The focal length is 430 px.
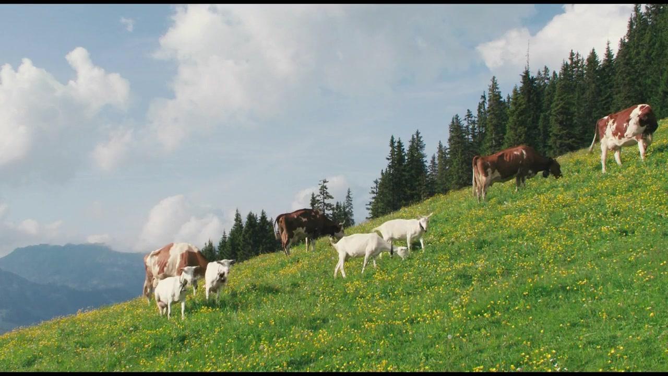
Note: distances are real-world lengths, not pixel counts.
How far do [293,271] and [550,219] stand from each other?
35.5 ft

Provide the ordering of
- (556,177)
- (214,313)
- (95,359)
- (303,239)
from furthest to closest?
(303,239)
(556,177)
(214,313)
(95,359)

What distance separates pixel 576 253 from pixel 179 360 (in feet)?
39.9

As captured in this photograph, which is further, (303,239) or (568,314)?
(303,239)

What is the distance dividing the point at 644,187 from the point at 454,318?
12599 mm

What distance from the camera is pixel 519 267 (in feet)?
45.3

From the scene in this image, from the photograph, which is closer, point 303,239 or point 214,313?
point 214,313

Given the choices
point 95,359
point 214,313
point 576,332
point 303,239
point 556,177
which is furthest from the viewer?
point 303,239

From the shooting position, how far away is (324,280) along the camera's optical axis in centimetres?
1623

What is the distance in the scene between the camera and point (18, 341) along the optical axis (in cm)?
1512

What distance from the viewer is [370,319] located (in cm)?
1177

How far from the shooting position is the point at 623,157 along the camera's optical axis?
939 inches

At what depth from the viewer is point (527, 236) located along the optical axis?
16359 mm

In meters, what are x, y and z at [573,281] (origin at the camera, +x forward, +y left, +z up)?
(11.61, -6.43, -2.51)

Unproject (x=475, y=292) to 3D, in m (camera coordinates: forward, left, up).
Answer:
(12.25, -3.99, -2.96)

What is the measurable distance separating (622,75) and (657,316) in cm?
8484

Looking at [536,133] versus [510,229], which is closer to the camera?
[510,229]

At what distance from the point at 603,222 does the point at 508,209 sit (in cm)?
491

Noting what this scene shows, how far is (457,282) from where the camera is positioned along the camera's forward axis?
44.3 ft

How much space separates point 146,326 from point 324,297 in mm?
5521

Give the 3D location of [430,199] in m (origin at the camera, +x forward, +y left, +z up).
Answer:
(37.81, -8.40, -1.02)

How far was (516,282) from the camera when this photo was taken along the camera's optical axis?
40.6 ft

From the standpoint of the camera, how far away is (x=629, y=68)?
75.6m
